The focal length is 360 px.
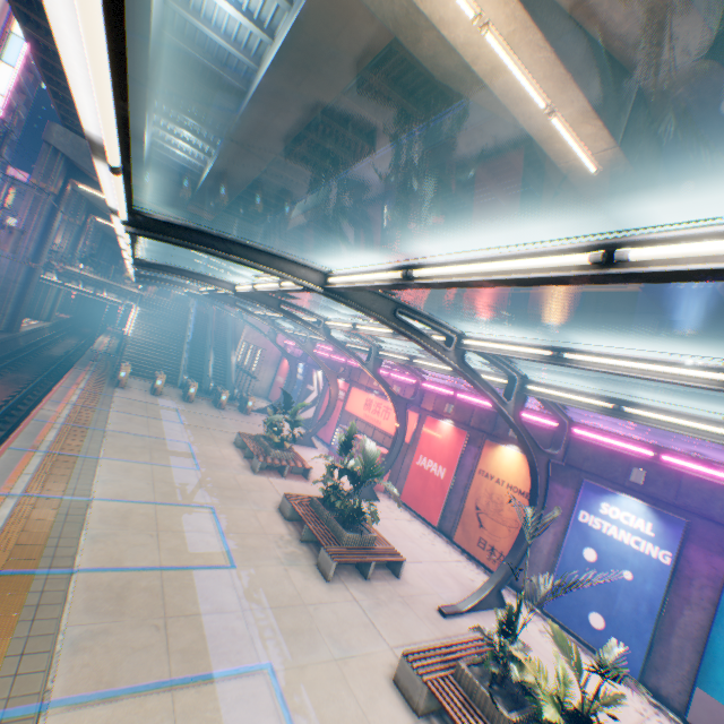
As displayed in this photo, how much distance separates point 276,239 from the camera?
34.4m

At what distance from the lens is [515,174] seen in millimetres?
15398

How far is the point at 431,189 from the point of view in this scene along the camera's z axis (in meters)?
18.7

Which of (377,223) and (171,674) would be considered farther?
(377,223)

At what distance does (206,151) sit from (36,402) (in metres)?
17.1

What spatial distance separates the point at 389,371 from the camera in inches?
785

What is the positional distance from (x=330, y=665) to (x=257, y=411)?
2266 cm

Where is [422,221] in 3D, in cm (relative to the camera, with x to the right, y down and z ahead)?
(367, -854, 2195)

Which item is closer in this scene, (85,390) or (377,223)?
(85,390)

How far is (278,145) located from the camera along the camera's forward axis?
52.5ft

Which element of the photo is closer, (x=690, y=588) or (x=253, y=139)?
(x=690, y=588)

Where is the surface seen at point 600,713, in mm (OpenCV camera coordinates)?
(5340, 7876, 8117)

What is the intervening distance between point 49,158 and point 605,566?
3904 centimetres

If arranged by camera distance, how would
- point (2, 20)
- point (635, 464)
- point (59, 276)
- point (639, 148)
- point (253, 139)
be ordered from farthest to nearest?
point (2, 20) → point (59, 276) → point (253, 139) → point (635, 464) → point (639, 148)

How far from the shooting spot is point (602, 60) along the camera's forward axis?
765 cm

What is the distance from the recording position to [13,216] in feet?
195

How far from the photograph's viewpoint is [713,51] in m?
7.52

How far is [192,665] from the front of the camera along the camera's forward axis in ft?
19.8

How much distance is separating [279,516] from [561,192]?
1442cm

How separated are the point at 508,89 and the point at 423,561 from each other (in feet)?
45.1

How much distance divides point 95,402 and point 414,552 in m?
16.4

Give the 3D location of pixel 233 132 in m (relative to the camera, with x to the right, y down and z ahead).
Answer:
(-5.76, -10.27, 16.23)

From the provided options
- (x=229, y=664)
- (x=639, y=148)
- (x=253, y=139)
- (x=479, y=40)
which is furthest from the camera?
(x=253, y=139)
